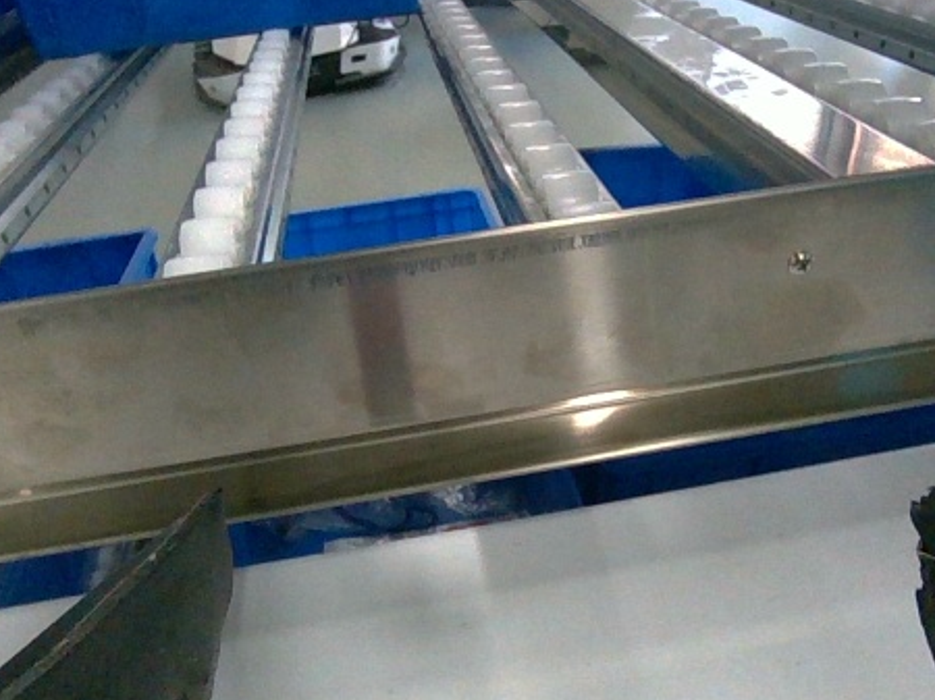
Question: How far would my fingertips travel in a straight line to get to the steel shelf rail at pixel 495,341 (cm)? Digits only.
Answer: 17

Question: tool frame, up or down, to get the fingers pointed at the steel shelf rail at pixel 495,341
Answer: down

